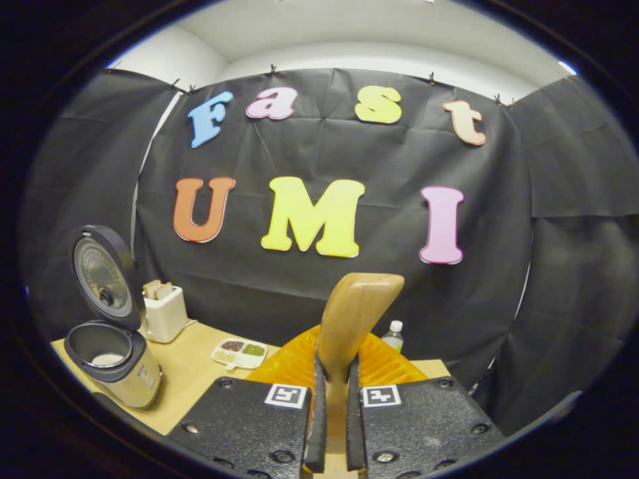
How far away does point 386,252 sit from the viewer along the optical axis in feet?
2.27

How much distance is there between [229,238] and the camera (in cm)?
76.3

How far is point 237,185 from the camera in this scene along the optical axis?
77.2 centimetres

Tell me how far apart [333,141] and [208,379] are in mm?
991

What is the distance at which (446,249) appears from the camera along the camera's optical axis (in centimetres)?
64.3

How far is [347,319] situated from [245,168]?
0.83 metres

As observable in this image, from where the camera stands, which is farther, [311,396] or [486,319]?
[486,319]

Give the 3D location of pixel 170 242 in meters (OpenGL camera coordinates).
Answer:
(-0.668, -0.010, -0.781)

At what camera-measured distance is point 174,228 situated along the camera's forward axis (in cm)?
78.1

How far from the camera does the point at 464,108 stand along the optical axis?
66.4 centimetres

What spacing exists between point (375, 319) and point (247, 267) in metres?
0.73

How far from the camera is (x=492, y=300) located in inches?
23.92

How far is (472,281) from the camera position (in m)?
0.63

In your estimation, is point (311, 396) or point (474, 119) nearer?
point (311, 396)

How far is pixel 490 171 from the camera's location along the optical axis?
0.62 m

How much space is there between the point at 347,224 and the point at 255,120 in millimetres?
673

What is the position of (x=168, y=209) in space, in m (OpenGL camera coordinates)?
(-0.697, 0.161, -0.789)

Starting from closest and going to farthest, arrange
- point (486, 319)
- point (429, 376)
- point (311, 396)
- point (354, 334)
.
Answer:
point (311, 396) → point (354, 334) → point (429, 376) → point (486, 319)

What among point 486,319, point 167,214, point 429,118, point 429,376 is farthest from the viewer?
point 167,214

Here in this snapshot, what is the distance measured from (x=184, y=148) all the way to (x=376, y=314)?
3.734ft

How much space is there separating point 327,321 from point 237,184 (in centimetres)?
80.9

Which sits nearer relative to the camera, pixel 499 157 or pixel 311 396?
pixel 311 396

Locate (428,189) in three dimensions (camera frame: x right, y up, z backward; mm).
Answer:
(389, 205, -670)
